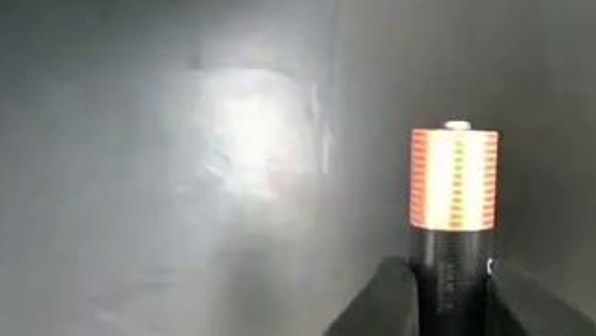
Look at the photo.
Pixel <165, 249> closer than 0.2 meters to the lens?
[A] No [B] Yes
[B]
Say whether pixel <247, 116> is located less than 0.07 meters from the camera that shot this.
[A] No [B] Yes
[A]
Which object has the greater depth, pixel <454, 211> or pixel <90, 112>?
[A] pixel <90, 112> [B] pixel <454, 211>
[A]
